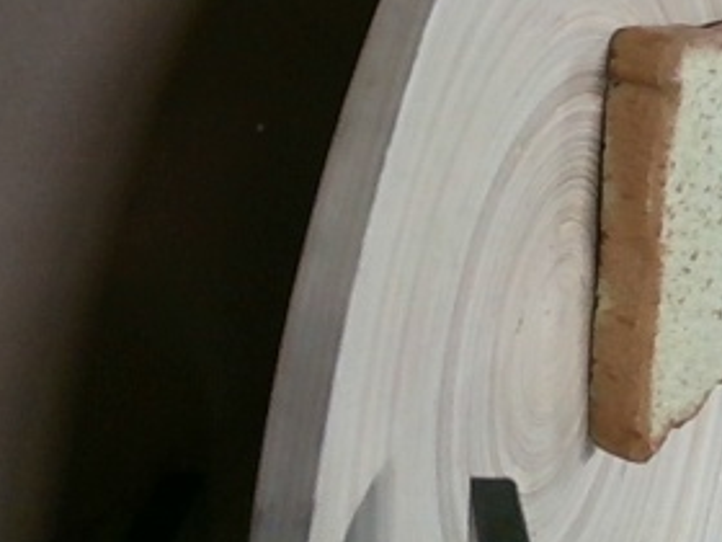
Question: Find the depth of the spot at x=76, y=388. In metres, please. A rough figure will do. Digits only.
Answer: 0.14

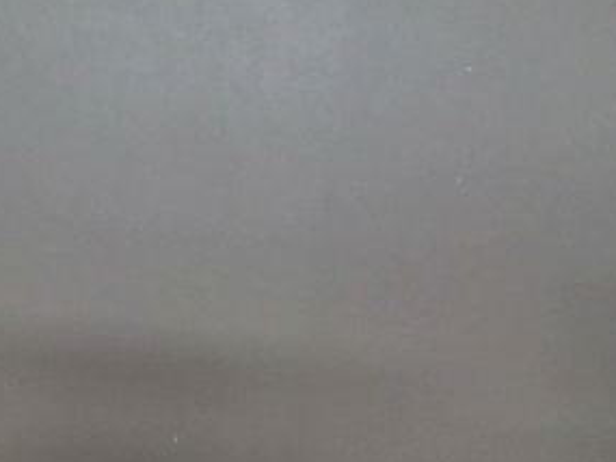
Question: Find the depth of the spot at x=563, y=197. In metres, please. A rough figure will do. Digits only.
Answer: 0.63

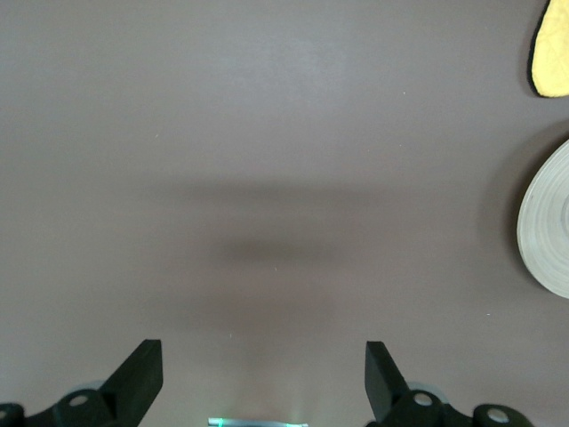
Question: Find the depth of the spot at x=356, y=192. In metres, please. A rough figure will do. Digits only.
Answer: 0.54

